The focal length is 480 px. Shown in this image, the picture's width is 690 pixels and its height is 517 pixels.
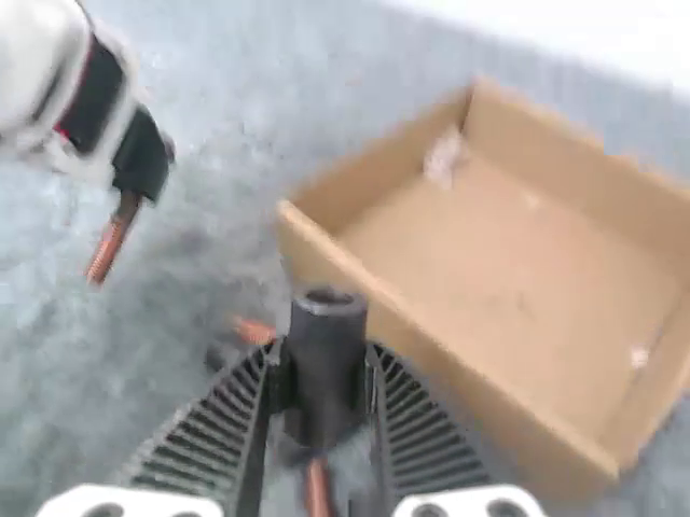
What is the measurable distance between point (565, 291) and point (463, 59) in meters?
0.240

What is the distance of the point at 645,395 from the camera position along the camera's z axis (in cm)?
18.3

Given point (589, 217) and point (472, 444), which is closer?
point (472, 444)

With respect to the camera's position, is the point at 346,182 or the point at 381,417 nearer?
the point at 381,417

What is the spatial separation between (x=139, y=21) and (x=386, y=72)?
22.3 cm

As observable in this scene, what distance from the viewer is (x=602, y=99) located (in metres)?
0.366

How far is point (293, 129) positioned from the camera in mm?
323

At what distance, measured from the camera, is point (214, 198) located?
0.857 ft

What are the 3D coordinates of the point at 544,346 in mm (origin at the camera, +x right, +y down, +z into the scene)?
(84, 39, 218)

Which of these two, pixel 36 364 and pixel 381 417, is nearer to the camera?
pixel 381 417

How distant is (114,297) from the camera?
8.60 inches

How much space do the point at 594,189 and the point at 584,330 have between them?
0.269 feet

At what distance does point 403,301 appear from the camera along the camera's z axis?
0.575 ft

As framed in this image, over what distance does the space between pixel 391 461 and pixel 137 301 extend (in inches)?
6.76

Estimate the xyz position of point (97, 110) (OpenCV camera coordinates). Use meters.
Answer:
(-0.083, -0.048, 0.156)

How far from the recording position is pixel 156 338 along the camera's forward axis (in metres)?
0.207

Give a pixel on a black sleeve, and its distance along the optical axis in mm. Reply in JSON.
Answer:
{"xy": [327, 323], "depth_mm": 108}

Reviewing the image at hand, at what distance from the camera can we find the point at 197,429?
87mm
